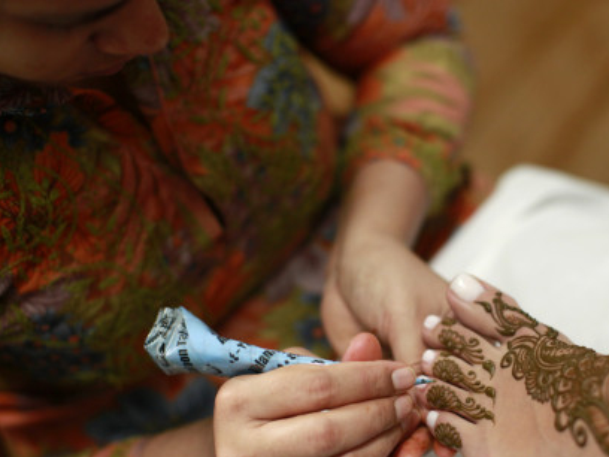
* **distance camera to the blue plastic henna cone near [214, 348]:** 0.454 m
